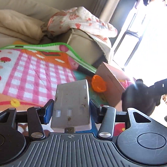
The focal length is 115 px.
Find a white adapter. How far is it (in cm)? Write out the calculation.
Pixel: (71, 104)
Edge pixels: (53, 107), (89, 104)
Size in the image = sqrt((89 - 53)^2 + (107 - 104)^2) = 36 px
Actual size ≈ 4.0 cm
Distance = focal length * actual size / size in the image = 115 * 4.0 / 36 = 12.8 cm
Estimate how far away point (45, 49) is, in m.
0.451
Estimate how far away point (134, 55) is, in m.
2.592
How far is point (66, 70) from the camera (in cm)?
38.5
